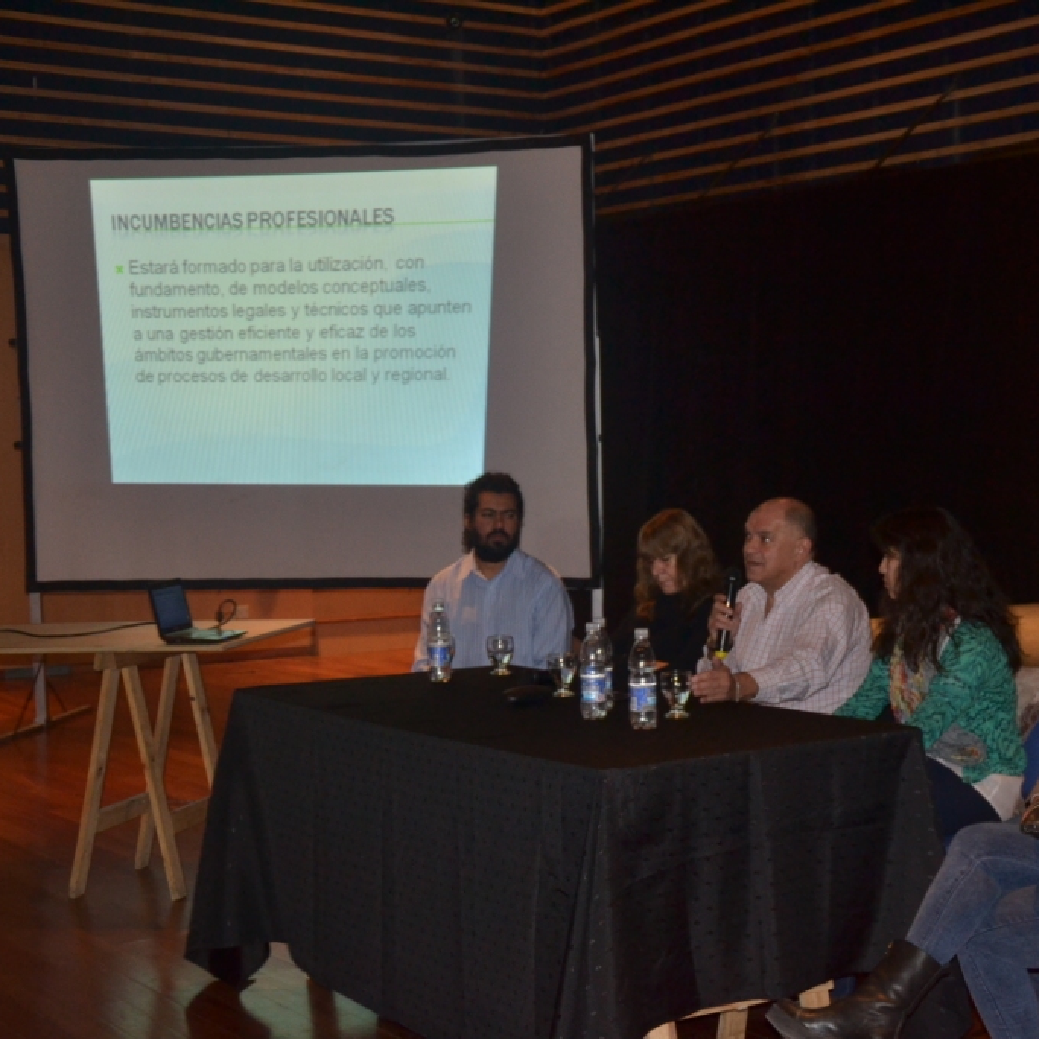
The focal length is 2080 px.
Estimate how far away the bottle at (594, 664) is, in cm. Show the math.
Endpoints: (594, 620), (597, 719)
Real size ≈ 23.4 cm
Size in the image = √((597 − 594)² + (719 − 620)²) = 99 px
Depth = focal length × real size ÷ size in the image = 2080 × 23.4 ÷ 99 = 491.6 cm
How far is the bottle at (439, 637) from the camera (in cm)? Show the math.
Endpoints: (440, 601), (440, 682)
Real size ≈ 22.1 cm
Size in the image = 682 − 601 = 81 px
Depth = focal length × real size ÷ size in the image = 2080 × 22.1 ÷ 81 = 567.5 cm
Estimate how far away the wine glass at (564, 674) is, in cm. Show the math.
Endpoints: (561, 652), (566, 697)
Real size ≈ 11.7 cm
Size in the image = √((566 − 561)² + (697 − 652)²) = 45 px
Depth = focal length × real size ÷ size in the image = 2080 × 11.7 ÷ 45 = 540.8 cm
